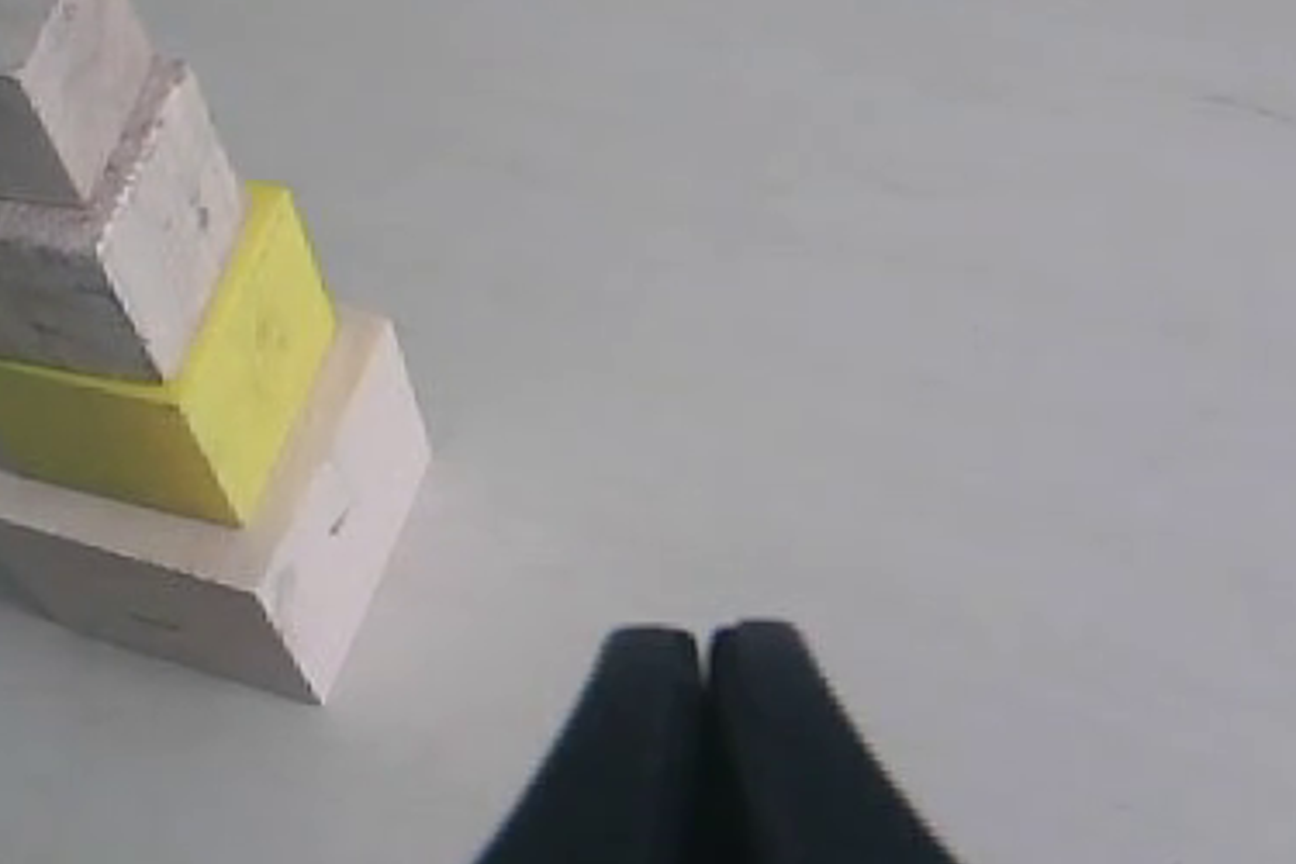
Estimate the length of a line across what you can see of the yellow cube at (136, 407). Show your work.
Actual span ≈ 8.2 cm
Endpoints: (15, 468), (331, 312)
Apparent span = sqrt((331 - 15)^2 + (468 - 312)^2) = 352 px
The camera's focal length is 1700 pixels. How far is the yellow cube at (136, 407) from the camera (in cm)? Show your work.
Distance = focal length * actual span / apparent span = 1700 * 8.2 / 352 = 39.6 cm
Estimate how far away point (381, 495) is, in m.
0.474
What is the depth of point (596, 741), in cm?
9.8
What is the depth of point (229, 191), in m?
0.375
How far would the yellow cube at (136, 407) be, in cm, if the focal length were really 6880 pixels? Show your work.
Distance = focal length * actual span / apparent span = 6880 * 8.2 / 352 = 160.3 cm
